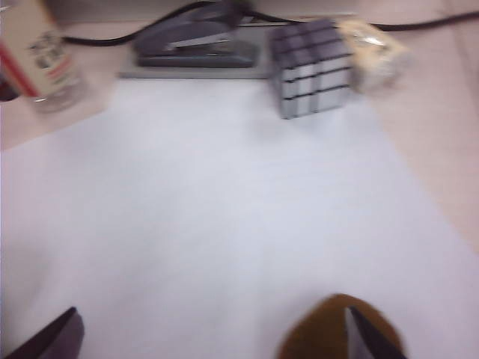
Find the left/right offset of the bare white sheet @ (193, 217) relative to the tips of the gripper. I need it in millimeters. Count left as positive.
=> 34
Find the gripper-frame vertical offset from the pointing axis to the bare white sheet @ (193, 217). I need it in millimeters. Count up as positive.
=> -86
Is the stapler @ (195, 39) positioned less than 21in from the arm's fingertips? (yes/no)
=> yes
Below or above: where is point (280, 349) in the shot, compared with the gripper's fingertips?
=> below
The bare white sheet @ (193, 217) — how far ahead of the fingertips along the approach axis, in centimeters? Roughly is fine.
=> 15
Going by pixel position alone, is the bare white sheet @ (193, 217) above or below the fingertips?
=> above
